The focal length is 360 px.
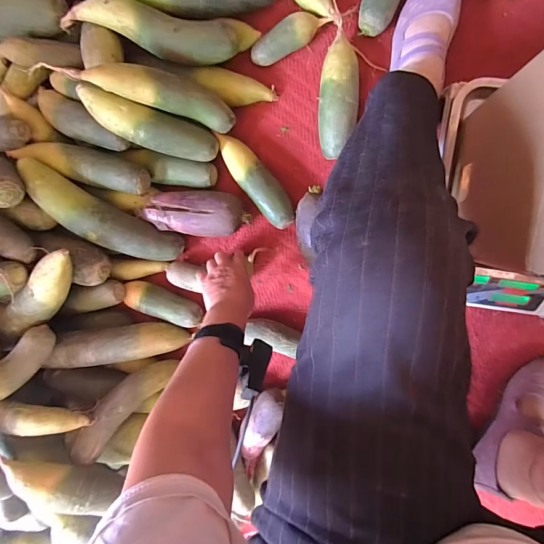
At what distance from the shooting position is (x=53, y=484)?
0.54 metres

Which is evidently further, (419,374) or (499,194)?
(499,194)

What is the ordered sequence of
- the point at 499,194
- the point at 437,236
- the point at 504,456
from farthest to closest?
the point at 504,456
the point at 499,194
the point at 437,236

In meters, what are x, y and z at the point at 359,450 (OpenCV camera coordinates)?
(0.063, 0.127, 0.266)

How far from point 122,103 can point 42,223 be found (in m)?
0.25

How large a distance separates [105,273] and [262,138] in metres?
0.35

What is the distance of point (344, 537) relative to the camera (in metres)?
0.29

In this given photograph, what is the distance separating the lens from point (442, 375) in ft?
0.79

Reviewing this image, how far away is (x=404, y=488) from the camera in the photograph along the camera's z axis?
27.4 cm

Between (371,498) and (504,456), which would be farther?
(504,456)

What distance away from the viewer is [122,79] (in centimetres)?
47.2

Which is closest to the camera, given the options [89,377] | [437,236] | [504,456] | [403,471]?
[437,236]

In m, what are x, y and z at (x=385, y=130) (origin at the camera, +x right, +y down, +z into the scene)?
(0.101, -0.127, 0.313)

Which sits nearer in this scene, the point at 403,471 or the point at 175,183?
the point at 403,471

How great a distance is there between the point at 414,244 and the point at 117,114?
1.533 feet

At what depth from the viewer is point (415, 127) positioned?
1.030ft

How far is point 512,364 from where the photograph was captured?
62.2 cm

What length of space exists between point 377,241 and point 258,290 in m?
0.46

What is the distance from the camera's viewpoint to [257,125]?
609 mm

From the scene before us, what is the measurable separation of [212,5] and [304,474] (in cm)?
61.2

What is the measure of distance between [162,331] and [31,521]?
0.41 m

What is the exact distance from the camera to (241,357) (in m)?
0.45

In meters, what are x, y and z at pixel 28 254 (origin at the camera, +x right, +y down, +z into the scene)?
(-0.376, -0.029, 0.561)
